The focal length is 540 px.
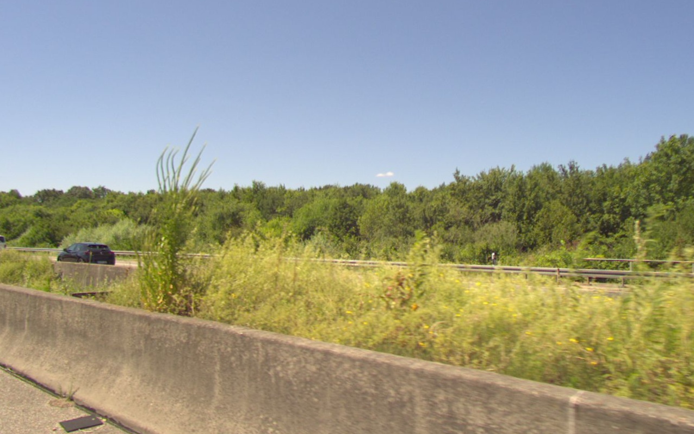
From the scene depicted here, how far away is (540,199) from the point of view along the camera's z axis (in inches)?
1743

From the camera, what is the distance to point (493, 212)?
4524cm

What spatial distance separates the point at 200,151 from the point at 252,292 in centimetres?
461

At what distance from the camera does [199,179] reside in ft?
15.2

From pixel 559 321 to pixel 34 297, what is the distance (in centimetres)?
1160

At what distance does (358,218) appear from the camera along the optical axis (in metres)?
60.5

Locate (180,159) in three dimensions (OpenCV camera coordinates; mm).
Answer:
(-1430, -485, 4684)

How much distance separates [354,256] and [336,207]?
27.7 m

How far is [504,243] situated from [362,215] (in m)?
34.4

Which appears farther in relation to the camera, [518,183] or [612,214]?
[612,214]

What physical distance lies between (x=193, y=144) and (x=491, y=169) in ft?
152

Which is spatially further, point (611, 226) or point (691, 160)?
point (611, 226)

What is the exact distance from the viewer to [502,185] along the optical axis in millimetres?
47965

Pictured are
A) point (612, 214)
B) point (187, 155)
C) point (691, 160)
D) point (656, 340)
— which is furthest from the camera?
point (612, 214)

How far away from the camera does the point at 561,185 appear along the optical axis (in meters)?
49.7

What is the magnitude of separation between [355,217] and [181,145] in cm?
5768

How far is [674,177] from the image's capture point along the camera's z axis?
36457 millimetres

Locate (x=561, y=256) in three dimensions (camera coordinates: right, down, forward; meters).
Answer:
(9.50, 1.70, 23.96)

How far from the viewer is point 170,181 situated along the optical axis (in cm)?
473

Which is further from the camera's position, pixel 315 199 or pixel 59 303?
pixel 315 199

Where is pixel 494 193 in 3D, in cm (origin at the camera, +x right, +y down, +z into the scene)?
(1277, -191, 4683)

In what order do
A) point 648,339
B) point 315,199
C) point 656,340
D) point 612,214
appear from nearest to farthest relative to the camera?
point 656,340 < point 648,339 < point 612,214 < point 315,199

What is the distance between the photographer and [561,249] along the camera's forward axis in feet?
82.2
